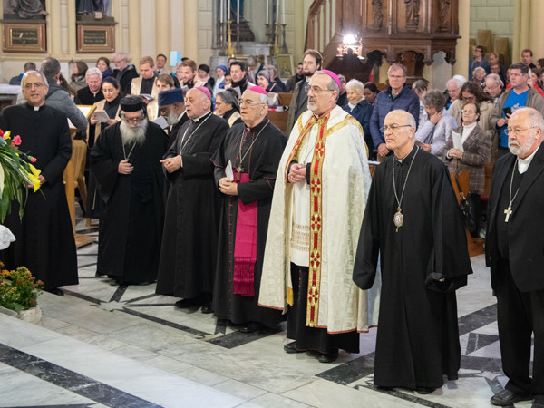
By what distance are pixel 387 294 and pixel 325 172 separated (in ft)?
3.16

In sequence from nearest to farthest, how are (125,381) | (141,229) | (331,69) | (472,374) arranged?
(125,381) → (472,374) → (141,229) → (331,69)

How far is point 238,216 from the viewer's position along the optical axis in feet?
21.2

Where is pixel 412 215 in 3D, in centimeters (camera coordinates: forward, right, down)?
(511, 81, 7)

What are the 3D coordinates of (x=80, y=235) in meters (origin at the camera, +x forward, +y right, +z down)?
(9.92, -2.12, 0.35)

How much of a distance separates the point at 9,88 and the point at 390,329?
31.1ft

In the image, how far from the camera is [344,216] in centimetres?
566

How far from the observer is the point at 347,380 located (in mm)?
5394

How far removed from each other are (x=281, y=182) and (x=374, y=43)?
6.54 m

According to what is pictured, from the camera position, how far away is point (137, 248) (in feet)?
25.9

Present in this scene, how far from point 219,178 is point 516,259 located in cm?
254

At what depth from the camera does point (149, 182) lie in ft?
26.0

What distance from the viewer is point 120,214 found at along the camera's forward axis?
7.88 metres

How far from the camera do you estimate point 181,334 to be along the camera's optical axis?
6479mm

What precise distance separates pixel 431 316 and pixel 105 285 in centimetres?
377

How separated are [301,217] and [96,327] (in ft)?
6.07

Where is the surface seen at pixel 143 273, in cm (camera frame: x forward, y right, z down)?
(797, -114, 62)

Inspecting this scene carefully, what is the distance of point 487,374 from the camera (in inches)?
216

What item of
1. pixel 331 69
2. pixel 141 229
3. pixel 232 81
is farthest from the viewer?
pixel 331 69

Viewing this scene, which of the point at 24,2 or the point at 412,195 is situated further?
the point at 24,2

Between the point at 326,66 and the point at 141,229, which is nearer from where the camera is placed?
the point at 141,229

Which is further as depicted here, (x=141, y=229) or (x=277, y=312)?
(x=141, y=229)

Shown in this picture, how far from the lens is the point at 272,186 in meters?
6.33
